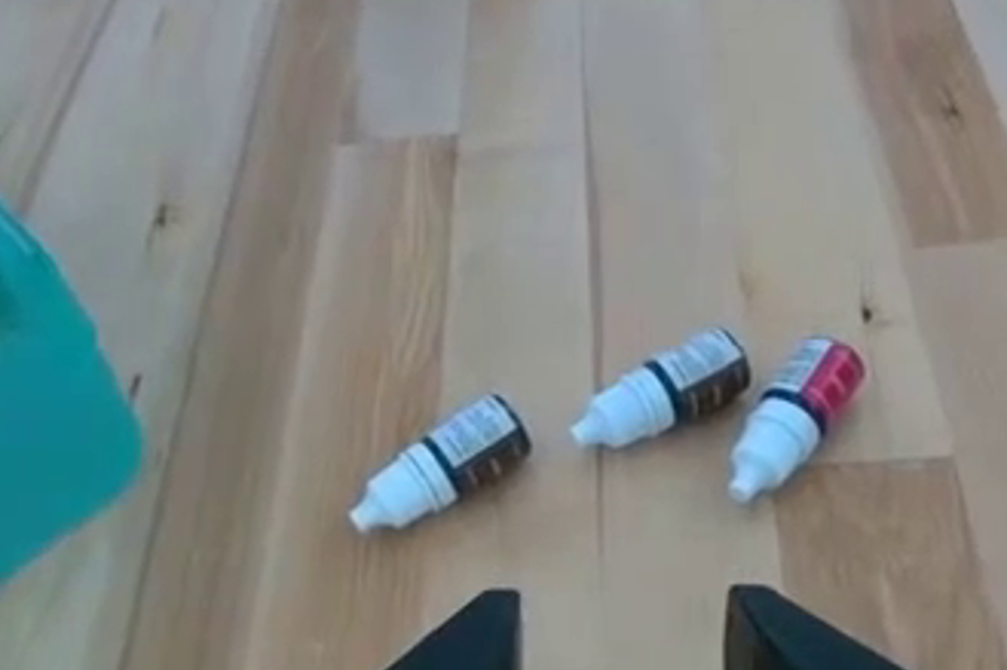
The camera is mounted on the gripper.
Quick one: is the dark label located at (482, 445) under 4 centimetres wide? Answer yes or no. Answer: Yes
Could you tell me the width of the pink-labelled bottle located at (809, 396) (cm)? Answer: The pink-labelled bottle located at (809, 396): about 1.9 centimetres.
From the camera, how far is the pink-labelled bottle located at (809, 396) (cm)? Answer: Estimated at 24.3 centimetres.
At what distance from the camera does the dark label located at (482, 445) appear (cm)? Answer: 24.9 centimetres from the camera.
